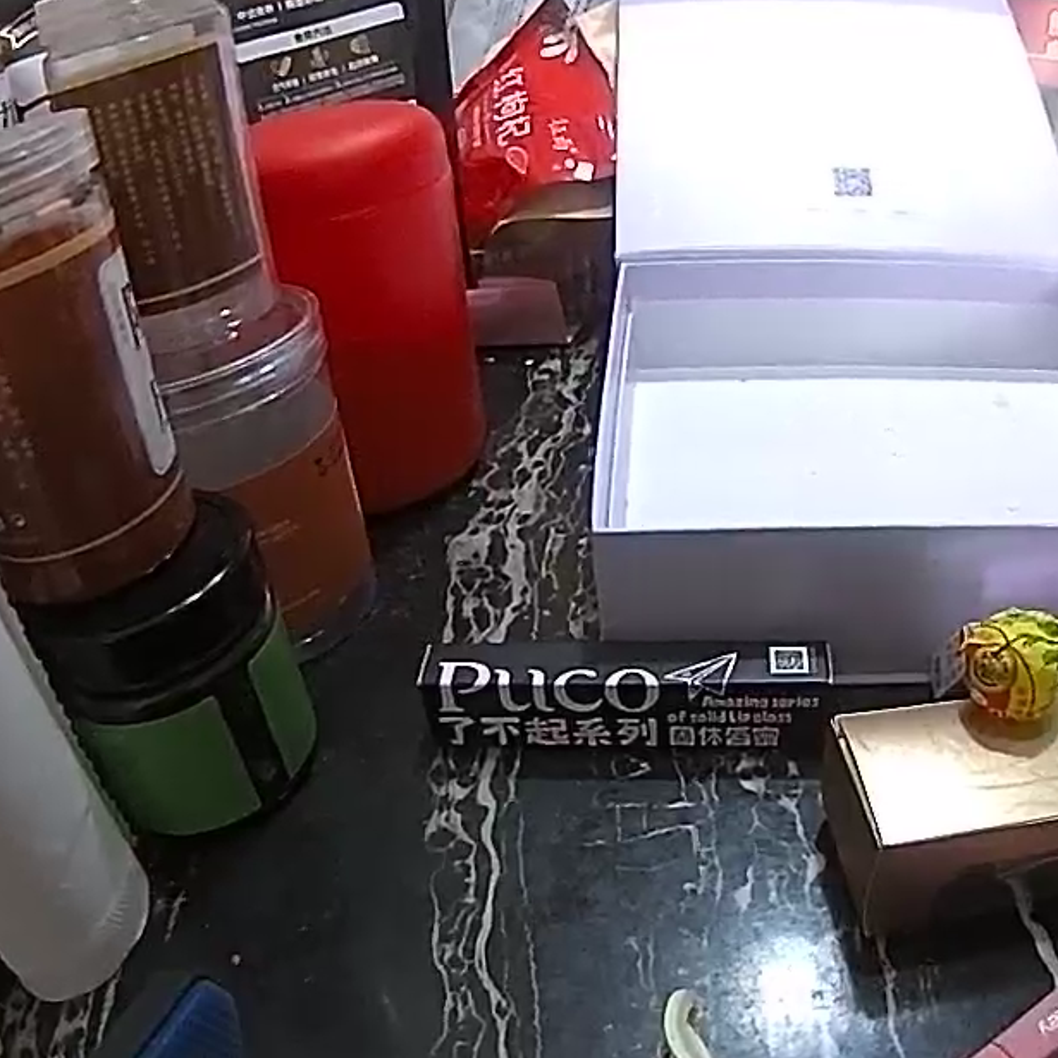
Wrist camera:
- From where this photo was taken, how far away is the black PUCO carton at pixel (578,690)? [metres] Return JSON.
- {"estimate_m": 0.295}
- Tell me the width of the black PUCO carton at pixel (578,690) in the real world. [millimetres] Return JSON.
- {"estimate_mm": 30}
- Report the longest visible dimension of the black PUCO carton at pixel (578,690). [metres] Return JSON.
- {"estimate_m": 0.115}
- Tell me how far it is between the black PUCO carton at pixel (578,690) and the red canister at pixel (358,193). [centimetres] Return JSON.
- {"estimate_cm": 18.8}
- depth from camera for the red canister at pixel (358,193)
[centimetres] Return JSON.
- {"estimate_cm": 32.3}
